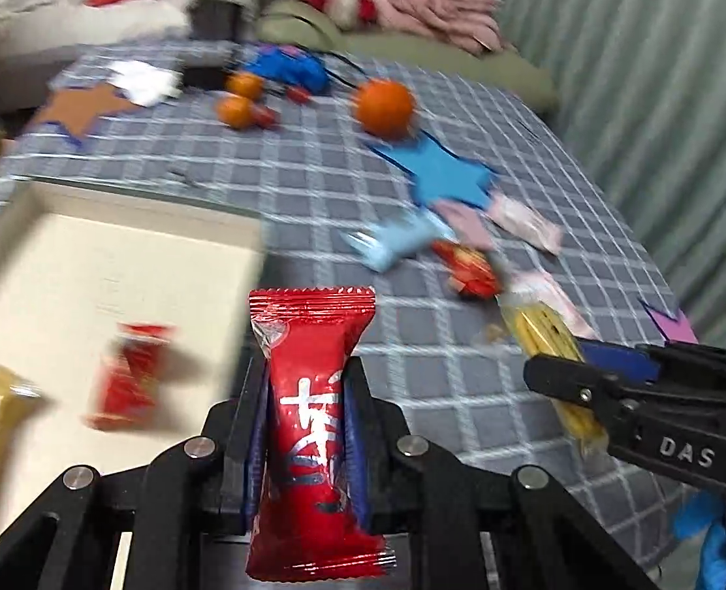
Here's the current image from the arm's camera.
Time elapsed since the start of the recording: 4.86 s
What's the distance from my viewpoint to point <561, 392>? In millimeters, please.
169 mm.
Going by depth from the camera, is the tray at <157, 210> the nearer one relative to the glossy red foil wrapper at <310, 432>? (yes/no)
No.
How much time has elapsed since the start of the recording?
4.86 seconds
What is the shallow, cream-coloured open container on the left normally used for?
It is normally used for holding or collecting small items.
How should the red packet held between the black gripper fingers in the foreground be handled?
It should be held with gentle pressure so that its contents are not crushed and the packaging does not tear.
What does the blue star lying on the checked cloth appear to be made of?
It appears to be made of a thin, flat sheet material, such as felt or foam.
